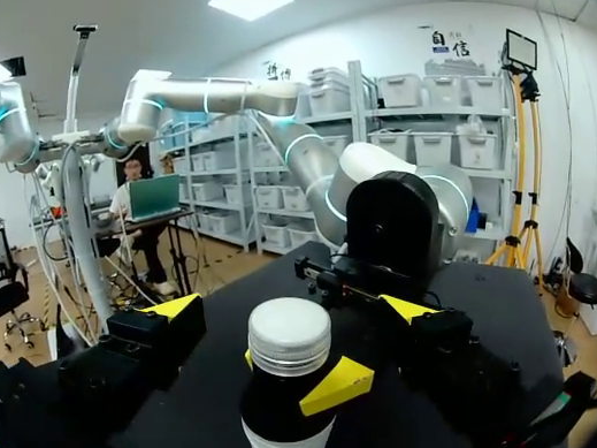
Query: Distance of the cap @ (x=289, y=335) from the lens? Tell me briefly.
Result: Roughly 0.10 m.
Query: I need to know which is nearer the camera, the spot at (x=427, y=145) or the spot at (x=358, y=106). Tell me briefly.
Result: The spot at (x=427, y=145), by the look of it.
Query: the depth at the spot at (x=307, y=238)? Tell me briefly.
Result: 2.09 m.
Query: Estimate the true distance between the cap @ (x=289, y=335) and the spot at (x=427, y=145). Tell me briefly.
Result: 1.63 m or so.
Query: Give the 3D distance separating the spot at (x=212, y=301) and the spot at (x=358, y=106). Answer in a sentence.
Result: They're about 1.65 m apart.
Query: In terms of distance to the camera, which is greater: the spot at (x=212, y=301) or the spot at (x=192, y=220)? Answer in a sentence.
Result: The spot at (x=192, y=220) sits farther back.
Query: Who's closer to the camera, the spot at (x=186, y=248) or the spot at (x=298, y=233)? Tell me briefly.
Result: Looks like the spot at (x=298, y=233).
